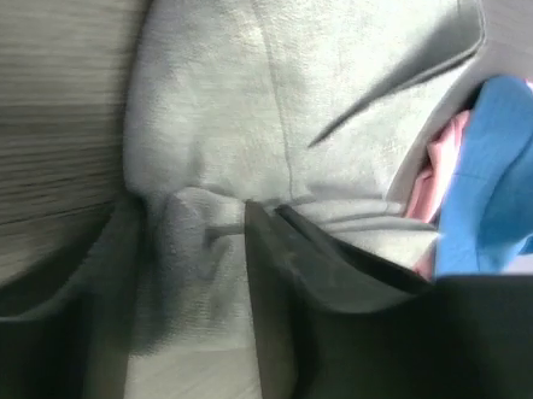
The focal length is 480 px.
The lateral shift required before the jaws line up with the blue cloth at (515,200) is 26 cm to the right.
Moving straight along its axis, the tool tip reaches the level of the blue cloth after 13 cm.
